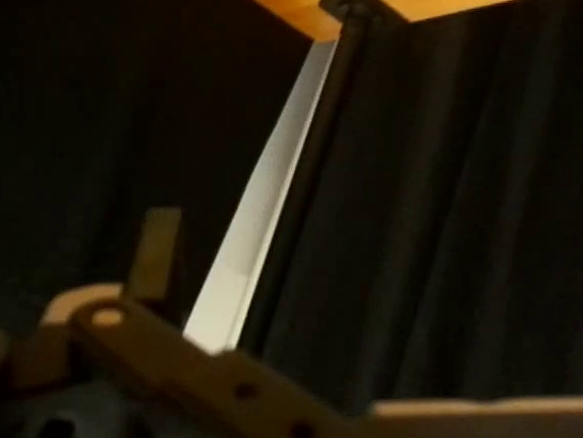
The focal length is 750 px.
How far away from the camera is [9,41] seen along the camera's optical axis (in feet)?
2.539

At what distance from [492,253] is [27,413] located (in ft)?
1.918

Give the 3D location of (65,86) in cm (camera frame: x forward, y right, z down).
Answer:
(80.1, -24.4, -14.4)

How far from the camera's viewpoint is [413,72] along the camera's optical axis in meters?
0.806

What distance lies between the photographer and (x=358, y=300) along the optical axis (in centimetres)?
75.5

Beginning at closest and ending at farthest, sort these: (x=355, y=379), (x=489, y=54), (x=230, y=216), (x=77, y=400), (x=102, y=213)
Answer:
(x=77, y=400) → (x=355, y=379) → (x=489, y=54) → (x=102, y=213) → (x=230, y=216)

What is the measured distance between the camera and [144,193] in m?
0.836

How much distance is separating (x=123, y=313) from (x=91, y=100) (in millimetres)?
743

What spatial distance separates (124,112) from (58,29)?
4.42 inches

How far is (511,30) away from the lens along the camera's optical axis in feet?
2.420

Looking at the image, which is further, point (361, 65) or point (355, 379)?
point (361, 65)

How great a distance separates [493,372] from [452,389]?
47mm

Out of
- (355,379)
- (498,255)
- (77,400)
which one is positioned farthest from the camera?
(355,379)

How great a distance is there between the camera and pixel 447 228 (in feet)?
2.294

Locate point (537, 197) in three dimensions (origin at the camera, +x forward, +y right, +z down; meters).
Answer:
(0.644, 0.211, -0.019)

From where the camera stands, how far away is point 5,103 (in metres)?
0.771

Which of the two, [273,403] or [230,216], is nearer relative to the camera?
[273,403]

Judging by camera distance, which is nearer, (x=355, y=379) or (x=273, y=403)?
(x=273, y=403)

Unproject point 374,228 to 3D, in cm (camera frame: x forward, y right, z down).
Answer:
(77.3, 8.6, 1.0)

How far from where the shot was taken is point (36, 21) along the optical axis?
2.583 ft

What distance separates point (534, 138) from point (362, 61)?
26.2 cm

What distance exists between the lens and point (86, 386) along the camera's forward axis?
11.1 centimetres

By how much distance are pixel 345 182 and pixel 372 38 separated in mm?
184
